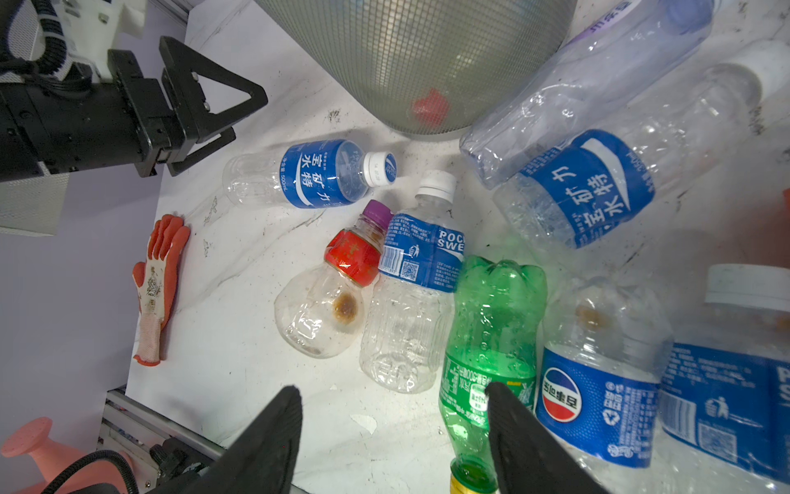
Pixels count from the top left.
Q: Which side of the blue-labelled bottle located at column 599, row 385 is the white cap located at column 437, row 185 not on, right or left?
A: right
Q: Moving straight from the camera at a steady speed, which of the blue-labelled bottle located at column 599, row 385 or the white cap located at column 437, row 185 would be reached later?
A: the white cap
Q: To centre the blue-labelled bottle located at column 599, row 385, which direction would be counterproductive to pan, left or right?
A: left
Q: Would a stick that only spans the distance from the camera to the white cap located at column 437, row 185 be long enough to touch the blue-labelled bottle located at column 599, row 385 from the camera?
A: yes
